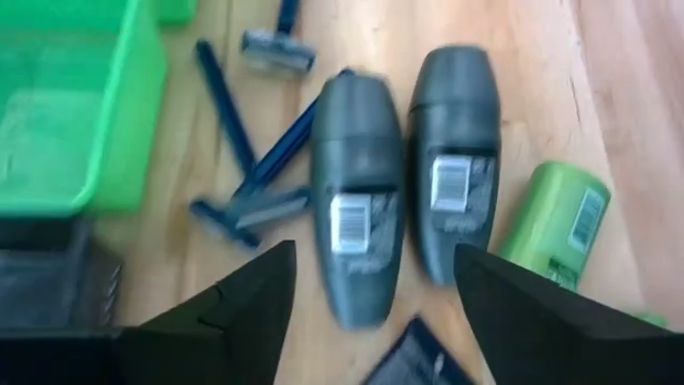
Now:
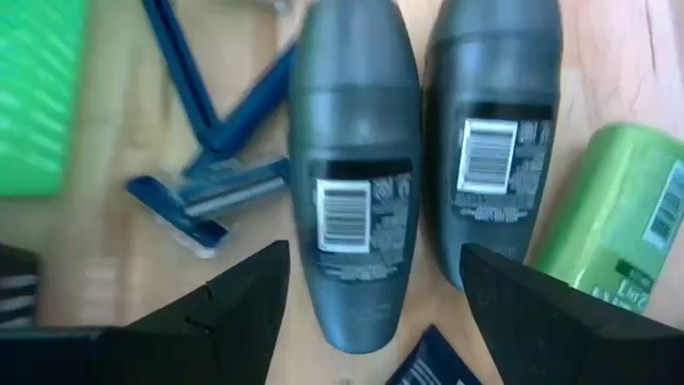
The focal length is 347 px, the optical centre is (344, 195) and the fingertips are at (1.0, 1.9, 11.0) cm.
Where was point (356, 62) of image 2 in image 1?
[358, 119]
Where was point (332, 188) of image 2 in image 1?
[343, 207]
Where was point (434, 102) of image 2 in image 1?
[413, 146]
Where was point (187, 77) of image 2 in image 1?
[236, 128]
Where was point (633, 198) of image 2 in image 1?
[559, 215]
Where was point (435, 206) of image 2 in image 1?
[416, 221]
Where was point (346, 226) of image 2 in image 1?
[352, 234]
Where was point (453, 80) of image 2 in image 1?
[426, 132]
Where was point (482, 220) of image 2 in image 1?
[449, 232]
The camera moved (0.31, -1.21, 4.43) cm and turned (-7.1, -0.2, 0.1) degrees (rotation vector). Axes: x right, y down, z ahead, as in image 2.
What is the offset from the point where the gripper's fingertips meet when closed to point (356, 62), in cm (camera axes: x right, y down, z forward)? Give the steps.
Same point in image 1: (358, 119)
Lens distortion: small, but the shift is too small to rely on once the turn is undone
Estimated depth ≈ 10.0 cm
Right of the camera = (x - centre x) * depth / focal length = (356 - 344) * 10.0 / 347 = 0.3 cm
Down from the camera = (y - centre y) * depth / focal length = (62 - 195) * 10.0 / 347 = -3.8 cm
Offset = (right, down, depth) - fingertips = (0.3, -3.8, 10.0) - (1.0, 1.9, 11.0) = (-0.7, -5.7, -1.0) cm
Between the fingers? no
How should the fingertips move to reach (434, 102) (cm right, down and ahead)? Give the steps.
Same point in image 1: (413, 146)
Lens distortion: small
Without the rotation = (413, 146) rotated by (7.1, 0.2, -0.1) degrees = (416, 101)
Parallax in x = 416 - 434 = -18 px
Pixels from centre = 416 - 344 = 72 px
Depth = (focal length * move right - pixels from centre * move ahead) / parallax = (347 * 0.31 - 72 * 4.43) / (-18) = (107.57 - 318.96) / (-18) = -211.39 / (-18) = 11.7 cm
Right of the camera = (x - centre x) * depth / focal length = (434 - 344) * 11.7 / 347 = 3.0 cm
Down from the camera = (y - centre y) * depth / focal length = (102 - 195) * 11.7 / 347 = -3.1 cm
Offset = (right, down, depth) - fingertips = (3.0, -3.1, 11.7) - (1.0, 1.9, 11.0) = (2.0, -5.0, 0.7) cm
Between the fingers? no
